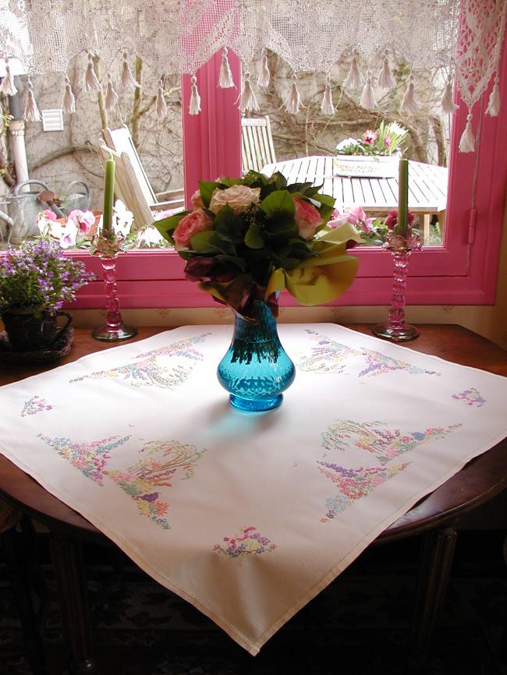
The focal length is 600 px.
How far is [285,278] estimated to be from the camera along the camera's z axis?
1.00 metres

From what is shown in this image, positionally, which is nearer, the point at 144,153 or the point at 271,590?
the point at 271,590

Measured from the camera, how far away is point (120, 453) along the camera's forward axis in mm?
1013

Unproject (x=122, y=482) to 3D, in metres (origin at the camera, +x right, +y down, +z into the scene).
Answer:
(-0.20, 0.23, 0.93)

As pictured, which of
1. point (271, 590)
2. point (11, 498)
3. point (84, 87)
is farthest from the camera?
point (84, 87)

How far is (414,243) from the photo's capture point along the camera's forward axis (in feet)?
4.74

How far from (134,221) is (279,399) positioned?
2.67 ft

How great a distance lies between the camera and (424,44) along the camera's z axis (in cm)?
131

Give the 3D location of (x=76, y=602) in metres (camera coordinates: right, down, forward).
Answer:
(-0.30, 0.46, 1.04)

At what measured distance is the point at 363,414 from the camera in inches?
44.4

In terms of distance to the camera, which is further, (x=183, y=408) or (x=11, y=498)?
(x=183, y=408)

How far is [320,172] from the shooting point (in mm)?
1648

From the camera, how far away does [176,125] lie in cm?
159

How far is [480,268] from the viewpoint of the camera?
1.62m

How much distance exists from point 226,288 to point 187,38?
0.66m

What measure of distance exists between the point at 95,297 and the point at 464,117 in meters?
1.07

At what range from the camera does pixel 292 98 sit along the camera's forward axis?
1380mm

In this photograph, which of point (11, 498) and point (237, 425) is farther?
point (237, 425)

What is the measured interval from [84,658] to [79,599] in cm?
11

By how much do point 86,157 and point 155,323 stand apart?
50 cm

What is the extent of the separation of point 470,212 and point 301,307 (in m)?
0.51

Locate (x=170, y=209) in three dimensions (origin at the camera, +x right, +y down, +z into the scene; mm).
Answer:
(-233, -360, 1687)

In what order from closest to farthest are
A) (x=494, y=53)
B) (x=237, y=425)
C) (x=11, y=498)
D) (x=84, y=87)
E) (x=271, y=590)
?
(x=271, y=590), (x=11, y=498), (x=237, y=425), (x=494, y=53), (x=84, y=87)
